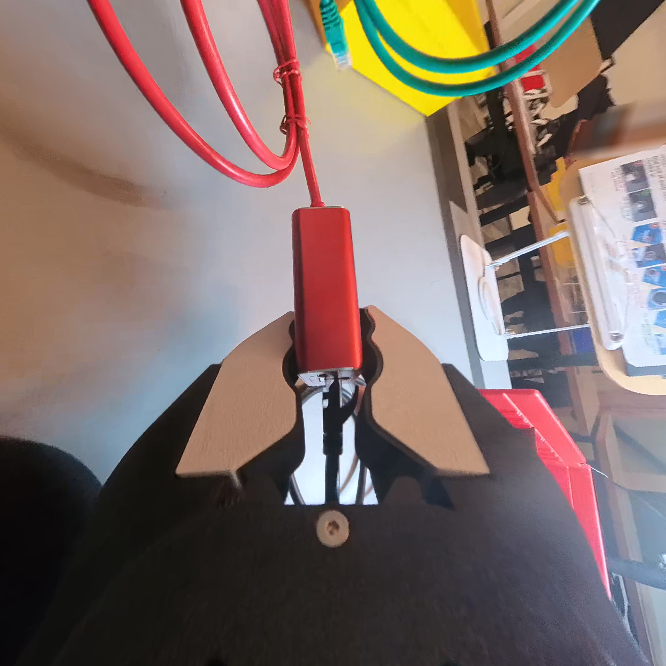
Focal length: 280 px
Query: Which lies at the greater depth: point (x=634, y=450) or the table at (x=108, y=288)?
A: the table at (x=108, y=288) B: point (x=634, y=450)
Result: B
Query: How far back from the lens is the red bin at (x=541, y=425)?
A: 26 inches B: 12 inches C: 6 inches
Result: B
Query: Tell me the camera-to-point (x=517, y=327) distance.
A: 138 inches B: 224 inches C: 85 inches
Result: C
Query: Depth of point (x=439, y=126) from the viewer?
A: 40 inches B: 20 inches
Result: B
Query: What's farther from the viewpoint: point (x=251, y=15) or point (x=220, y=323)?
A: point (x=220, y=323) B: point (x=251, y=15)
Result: B
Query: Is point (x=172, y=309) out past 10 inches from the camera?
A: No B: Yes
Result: A
